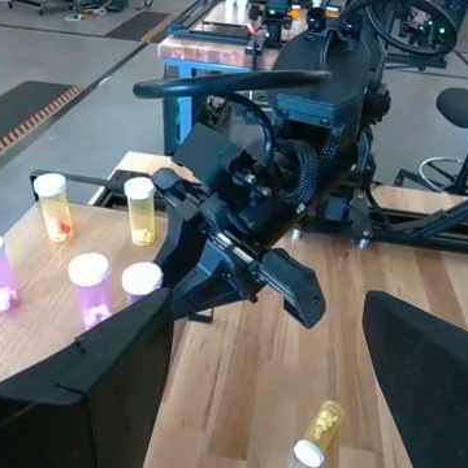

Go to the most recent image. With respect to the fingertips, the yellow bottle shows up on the left side of the frame.
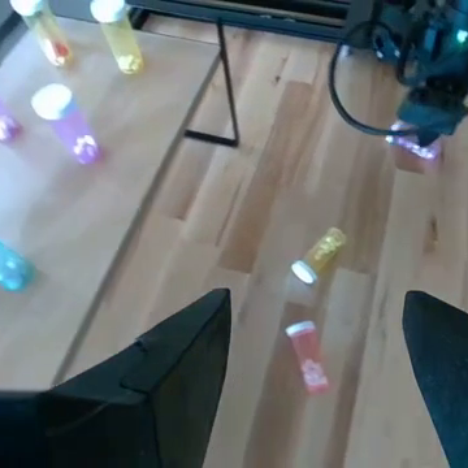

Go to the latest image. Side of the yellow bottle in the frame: left.
